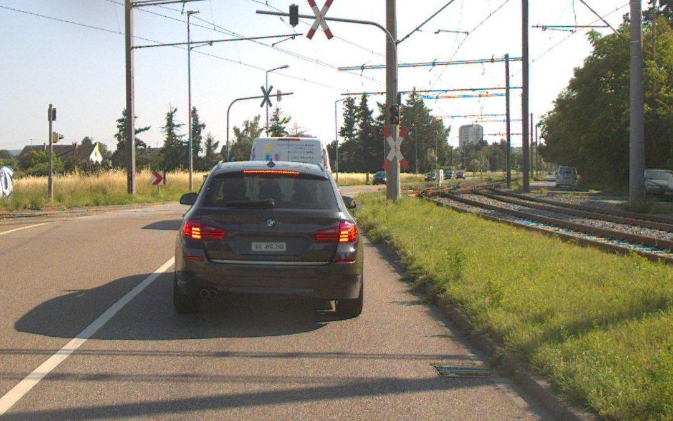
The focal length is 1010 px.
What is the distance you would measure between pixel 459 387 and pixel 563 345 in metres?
0.88

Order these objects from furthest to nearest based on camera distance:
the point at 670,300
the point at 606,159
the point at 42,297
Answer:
the point at 606,159 → the point at 42,297 → the point at 670,300

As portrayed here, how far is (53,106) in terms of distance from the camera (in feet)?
109

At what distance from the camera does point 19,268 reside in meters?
13.4

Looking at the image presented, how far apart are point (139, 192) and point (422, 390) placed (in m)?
36.0

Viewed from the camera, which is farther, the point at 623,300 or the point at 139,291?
the point at 139,291

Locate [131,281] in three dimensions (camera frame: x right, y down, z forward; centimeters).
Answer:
(-251, 83, 1222)

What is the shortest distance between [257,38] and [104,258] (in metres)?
23.2

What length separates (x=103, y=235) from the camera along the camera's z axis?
19191 mm

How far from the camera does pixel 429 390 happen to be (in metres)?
6.91

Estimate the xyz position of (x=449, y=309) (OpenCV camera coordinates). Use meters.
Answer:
(1.14, 0.96, 10.38)

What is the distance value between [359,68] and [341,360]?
54.9 m

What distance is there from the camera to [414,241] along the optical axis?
1579 centimetres

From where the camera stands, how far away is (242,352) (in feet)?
26.7

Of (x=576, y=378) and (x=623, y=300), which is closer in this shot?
(x=576, y=378)

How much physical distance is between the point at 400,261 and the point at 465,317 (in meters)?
5.34

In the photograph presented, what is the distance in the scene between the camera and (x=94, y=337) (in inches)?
335

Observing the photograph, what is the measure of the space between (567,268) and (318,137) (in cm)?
1212

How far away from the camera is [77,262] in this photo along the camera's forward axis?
46.9 feet

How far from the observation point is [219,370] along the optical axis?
7.38 meters

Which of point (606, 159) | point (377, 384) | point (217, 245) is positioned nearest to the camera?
point (377, 384)

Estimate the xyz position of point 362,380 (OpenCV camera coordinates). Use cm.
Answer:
(18, 112, 710)

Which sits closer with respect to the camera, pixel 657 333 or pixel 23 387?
pixel 23 387
